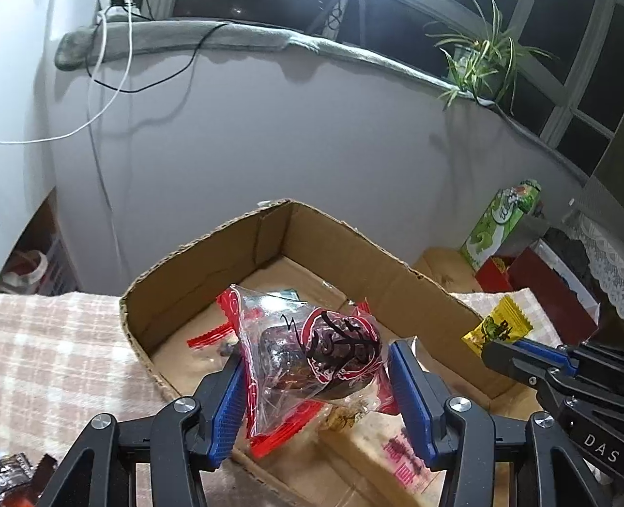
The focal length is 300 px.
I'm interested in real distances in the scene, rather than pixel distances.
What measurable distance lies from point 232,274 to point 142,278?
89 mm

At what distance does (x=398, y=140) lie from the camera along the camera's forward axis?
0.57 meters

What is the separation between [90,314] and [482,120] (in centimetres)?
76.5

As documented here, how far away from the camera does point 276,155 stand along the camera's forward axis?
1.803 feet

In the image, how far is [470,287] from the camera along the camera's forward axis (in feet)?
2.44

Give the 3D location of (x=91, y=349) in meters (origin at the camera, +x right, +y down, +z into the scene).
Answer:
(-0.159, 0.065, 0.162)

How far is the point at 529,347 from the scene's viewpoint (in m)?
0.14

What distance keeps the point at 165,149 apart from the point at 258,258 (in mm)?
386

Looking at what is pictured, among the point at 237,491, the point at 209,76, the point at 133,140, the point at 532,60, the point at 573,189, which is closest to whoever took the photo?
the point at 237,491

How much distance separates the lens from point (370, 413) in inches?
5.71

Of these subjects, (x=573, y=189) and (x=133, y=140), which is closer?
(x=133, y=140)

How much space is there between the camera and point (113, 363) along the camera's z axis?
0.16 m

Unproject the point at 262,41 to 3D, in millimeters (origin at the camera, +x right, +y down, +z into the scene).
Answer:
(-84, -346, 392)

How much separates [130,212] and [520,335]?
26.43 inches

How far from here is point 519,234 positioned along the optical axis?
691mm

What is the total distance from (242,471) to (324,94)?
1.783ft

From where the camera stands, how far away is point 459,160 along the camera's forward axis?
24.76 inches

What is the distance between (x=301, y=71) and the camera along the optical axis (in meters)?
0.45

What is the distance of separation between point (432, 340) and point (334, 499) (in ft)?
0.48

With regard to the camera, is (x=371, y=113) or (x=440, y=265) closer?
(x=371, y=113)

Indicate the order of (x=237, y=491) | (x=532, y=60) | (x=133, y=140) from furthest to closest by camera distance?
1. (x=532, y=60)
2. (x=133, y=140)
3. (x=237, y=491)

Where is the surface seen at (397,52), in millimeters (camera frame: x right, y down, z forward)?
(165, -408, 484)

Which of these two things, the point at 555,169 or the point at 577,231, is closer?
the point at 555,169
